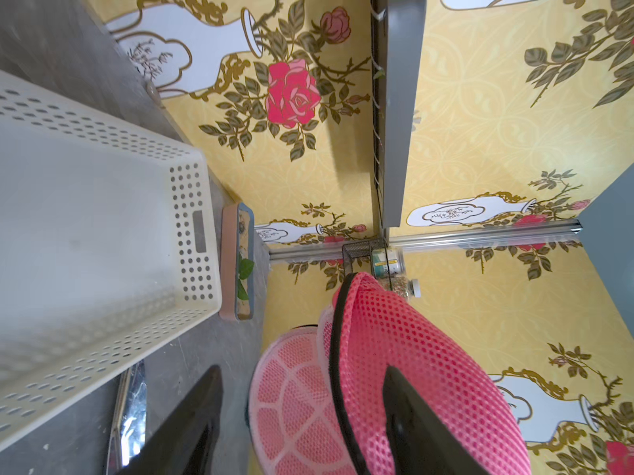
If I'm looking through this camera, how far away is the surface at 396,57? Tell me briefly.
Looks like 28.2 centimeters.
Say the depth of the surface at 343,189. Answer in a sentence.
The camera is 71.9 centimeters from the surface at 343,189.
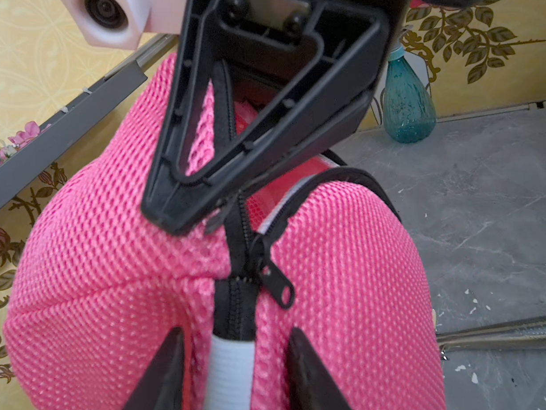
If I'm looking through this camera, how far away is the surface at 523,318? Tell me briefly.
Looks like 39.7 centimeters.
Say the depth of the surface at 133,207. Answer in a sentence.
The camera is 8.8 centimeters from the surface at 133,207.
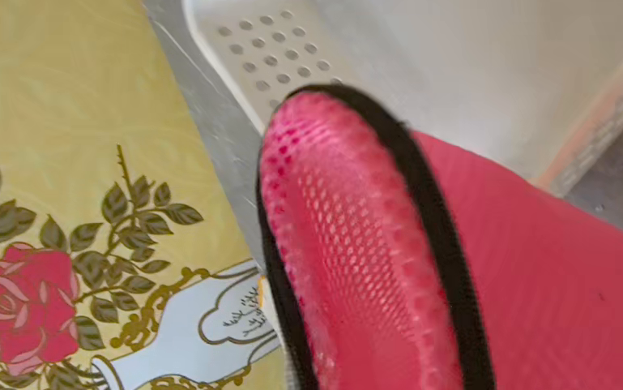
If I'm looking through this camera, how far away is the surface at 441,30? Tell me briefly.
Looks like 32.3 centimeters.
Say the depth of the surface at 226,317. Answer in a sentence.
The camera is 78.2 centimeters from the surface at 226,317.
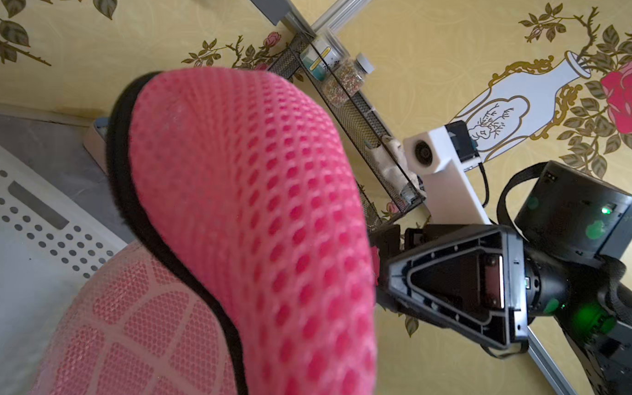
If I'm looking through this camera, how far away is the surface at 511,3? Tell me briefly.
Looks like 64.6 centimeters.
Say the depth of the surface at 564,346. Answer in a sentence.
The camera is 65.8 centimeters from the surface at 564,346.
